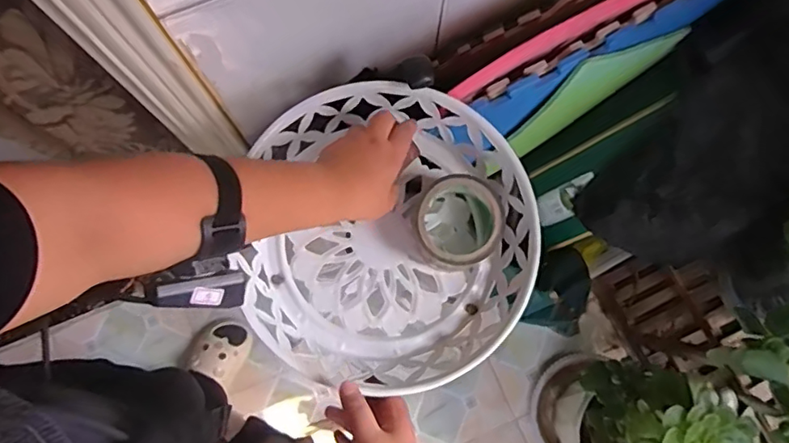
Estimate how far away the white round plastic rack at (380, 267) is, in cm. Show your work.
Edges: (387, 82), (387, 396)
True size ≈ 33.4 cm
Apparent size = 396 − 82 = 314 px
Focal length ≈ 560 px
Depth = focal length × true size / apparent size = 560 × 33.4 / 314 = 59.6 cm
